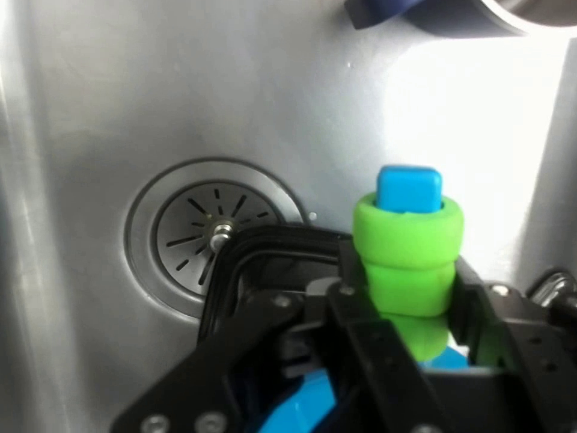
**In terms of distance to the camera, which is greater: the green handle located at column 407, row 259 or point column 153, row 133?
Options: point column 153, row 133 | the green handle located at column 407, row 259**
point column 153, row 133

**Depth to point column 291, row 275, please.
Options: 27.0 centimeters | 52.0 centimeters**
27.0 centimeters

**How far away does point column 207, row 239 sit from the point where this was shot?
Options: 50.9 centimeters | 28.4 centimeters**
28.4 centimeters

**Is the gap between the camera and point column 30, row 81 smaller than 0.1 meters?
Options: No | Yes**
No

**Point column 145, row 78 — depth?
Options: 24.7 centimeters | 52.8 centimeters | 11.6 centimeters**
24.7 centimeters

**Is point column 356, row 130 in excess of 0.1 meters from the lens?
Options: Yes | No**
Yes

